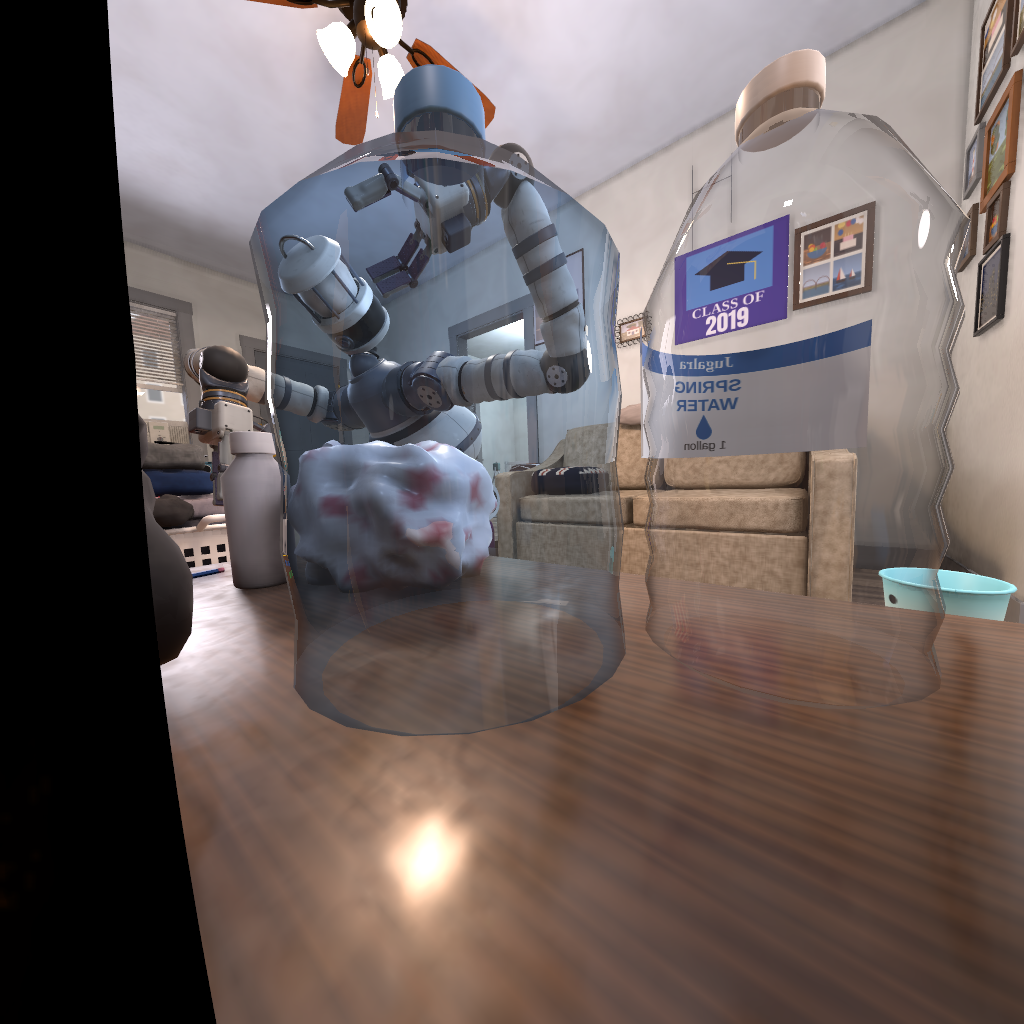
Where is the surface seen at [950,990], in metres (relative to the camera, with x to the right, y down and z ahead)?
(0.103, 0.112, 0.087)

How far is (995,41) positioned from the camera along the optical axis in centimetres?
142.4

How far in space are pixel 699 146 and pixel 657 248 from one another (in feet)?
1.877

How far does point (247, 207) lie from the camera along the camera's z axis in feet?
9.325

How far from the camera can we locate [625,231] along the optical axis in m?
2.679

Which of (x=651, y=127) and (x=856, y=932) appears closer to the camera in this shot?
(x=856, y=932)

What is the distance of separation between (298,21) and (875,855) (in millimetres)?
3084

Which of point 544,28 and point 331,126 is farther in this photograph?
point 331,126

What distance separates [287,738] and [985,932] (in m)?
0.251

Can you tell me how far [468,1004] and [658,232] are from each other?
3.352 meters

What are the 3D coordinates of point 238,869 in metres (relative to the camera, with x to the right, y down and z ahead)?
(-0.090, 0.117, 0.121)

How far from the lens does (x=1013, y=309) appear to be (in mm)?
1269

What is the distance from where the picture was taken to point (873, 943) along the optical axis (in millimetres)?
96

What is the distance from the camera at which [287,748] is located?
177 millimetres

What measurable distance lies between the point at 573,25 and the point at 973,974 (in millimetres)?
2985

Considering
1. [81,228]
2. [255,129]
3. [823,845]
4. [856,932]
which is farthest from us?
[255,129]

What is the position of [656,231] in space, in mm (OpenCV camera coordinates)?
(997, -1935, 2552)

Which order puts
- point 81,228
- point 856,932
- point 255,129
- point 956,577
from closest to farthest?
point 81,228 → point 856,932 → point 956,577 → point 255,129

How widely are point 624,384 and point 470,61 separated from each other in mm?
1943

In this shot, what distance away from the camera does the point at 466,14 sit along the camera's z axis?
1.721m

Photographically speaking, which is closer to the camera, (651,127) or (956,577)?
(956,577)

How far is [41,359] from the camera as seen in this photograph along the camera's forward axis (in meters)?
0.080

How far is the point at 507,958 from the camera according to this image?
0.096m
